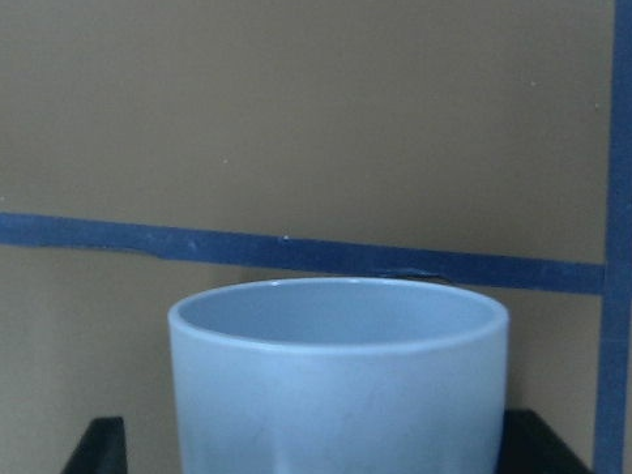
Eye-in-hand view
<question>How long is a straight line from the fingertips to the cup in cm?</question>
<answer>5.1</answer>
